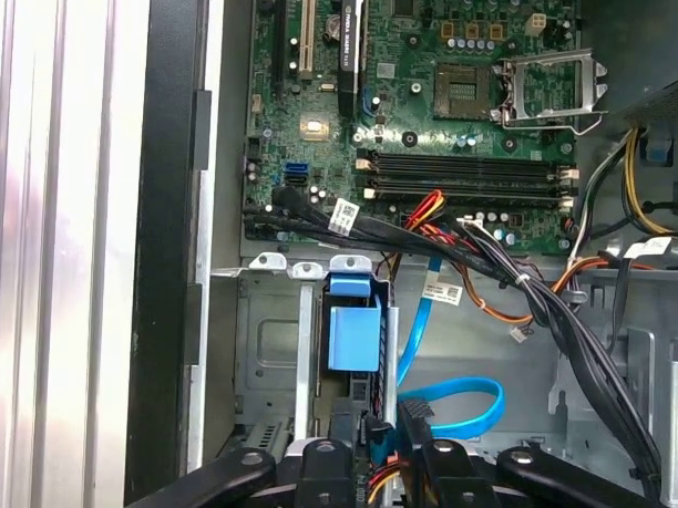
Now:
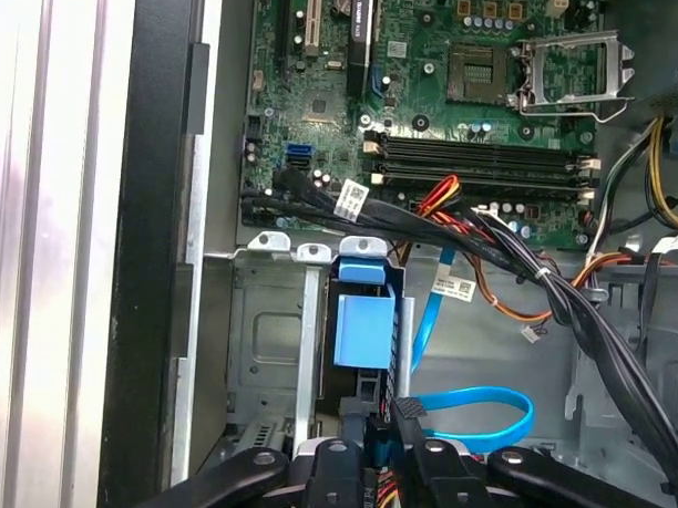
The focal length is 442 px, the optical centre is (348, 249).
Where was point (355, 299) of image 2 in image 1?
[345, 310]
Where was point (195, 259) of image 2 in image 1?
[203, 279]
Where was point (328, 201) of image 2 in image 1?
[323, 218]
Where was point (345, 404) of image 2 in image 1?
[337, 404]
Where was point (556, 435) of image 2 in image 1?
[545, 429]
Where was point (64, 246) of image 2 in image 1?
[81, 262]
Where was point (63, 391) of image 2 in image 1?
[83, 396]
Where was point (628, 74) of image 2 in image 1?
[602, 90]
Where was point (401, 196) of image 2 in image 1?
[392, 208]
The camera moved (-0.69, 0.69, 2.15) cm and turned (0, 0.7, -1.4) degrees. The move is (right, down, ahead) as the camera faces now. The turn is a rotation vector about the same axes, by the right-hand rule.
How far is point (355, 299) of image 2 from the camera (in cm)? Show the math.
In image 1: (345, 310)
Lens distortion: small
Corrected for the turn = (345, 310) rotated by (0, -0.7, 1.4) degrees = (338, 310)
Shift in x = 338 − 355 = -17 px
Pixels from centre = 338 − 348 = -10 px
Depth = (focal length × move right − pixels from centre × move ahead) / shift = (442 × (-0.69) − (-10) × 2.15) / (-17) = (-304.98 − (-21.5)) / (-17) = -283.48 / (-17) = 16.7 cm
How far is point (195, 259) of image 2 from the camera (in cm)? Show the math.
In image 1: (203, 279)
Lens distortion: small
Corrected for the turn = (203, 279) rotated by (0, -0.7, 1.4) degrees = (196, 275)
Shift in y = 275 − 259 = 16 px
Pixels from centre = 275 − 249 = 26 px
Depth = (focal length × move down − pixels from centre × move ahead) / shift = (442 × 0.69 − 26 × 2.15) / 16 = (304.98 − 55.9) / 16 = 249.08 / 16 = 15.6 cm
